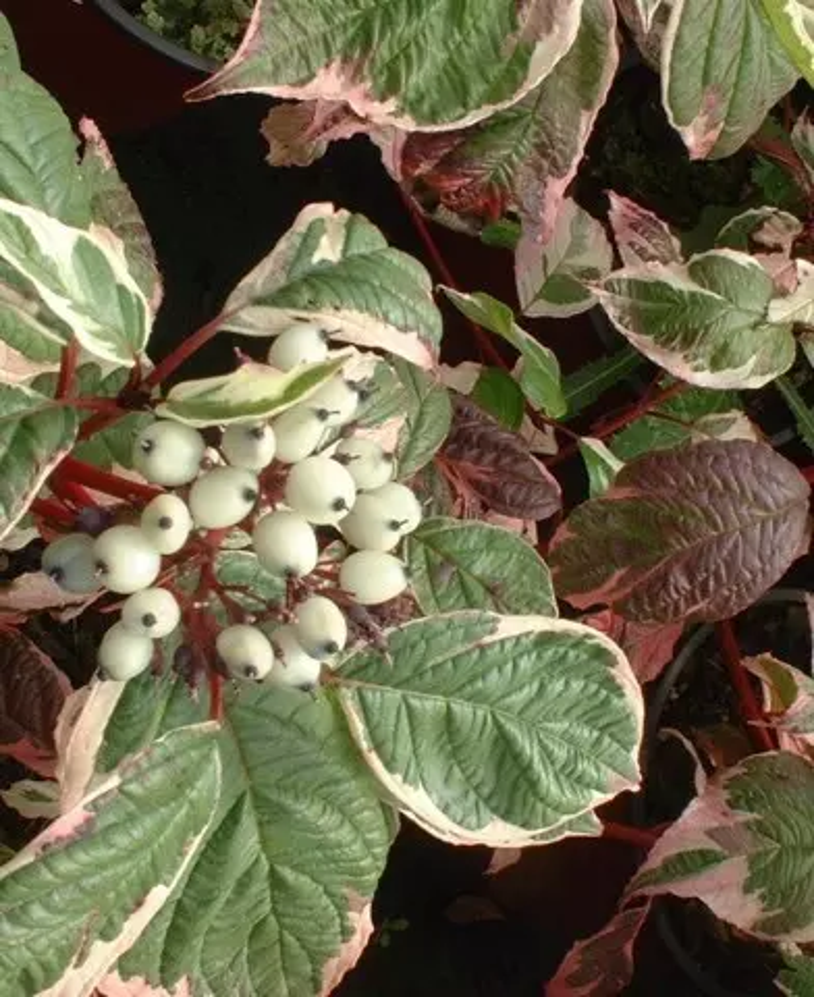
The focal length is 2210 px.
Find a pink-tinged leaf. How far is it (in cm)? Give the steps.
Location: (497, 466)
Edges: (453, 422), (549, 516)
Span in pixels = √((549 - 453)² + (516 - 422)²) = 134 px
Physical span ≈ 2.0 cm
Depth = focal length · physical span / span in pixels = 2210 · 2.0 / 134 = 33.0 cm
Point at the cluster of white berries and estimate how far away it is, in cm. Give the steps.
Location: (275, 534)
Edges: (100, 647), (391, 455)
Span in pixels = √((391 - 100)² + (647 - 455)²) = 349 px
Physical span ≈ 4.0 cm
Depth = focal length · physical span / span in pixels = 2210 · 4.0 / 349 = 25.3 cm
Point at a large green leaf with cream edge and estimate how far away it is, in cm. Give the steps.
Location: (495, 723)
Edges: (339, 701), (638, 740)
Span in pixels = √((638 - 339)² + (740 - 701)²) = 302 px
Physical span ≈ 3.9 cm
Depth = focal length · physical span / span in pixels = 2210 · 3.9 / 302 = 28.5 cm
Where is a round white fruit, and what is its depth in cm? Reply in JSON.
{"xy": [169, 453], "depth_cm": 24.7}
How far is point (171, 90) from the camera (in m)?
0.431
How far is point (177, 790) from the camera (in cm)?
27.3
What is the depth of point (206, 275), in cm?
44.6
